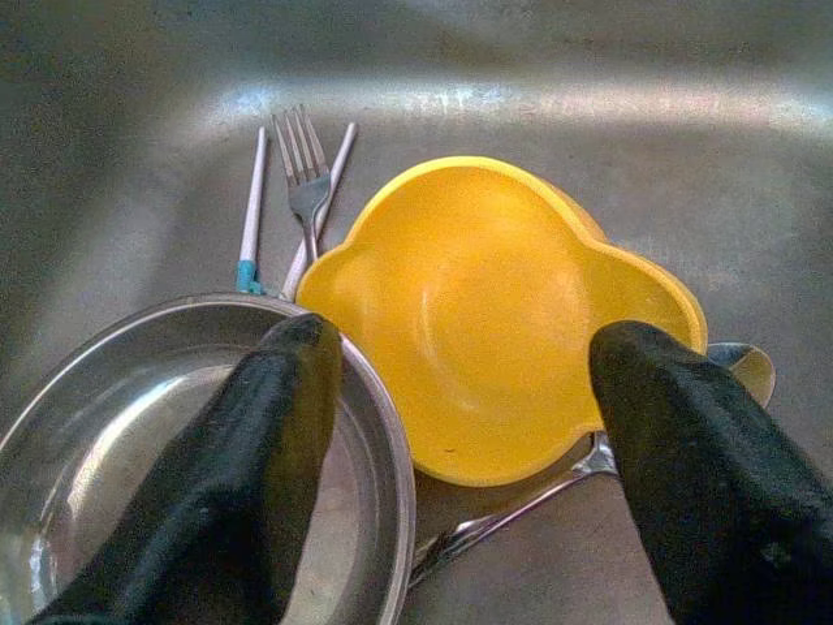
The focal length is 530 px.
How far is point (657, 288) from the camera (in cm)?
14.8
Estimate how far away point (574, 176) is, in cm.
24.7
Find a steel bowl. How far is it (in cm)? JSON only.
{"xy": [128, 449], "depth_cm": 20.2}
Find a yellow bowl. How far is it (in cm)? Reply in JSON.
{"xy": [488, 320], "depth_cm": 19.3}
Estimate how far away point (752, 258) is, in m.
0.219
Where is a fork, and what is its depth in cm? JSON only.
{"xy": [301, 169], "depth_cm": 26.0}
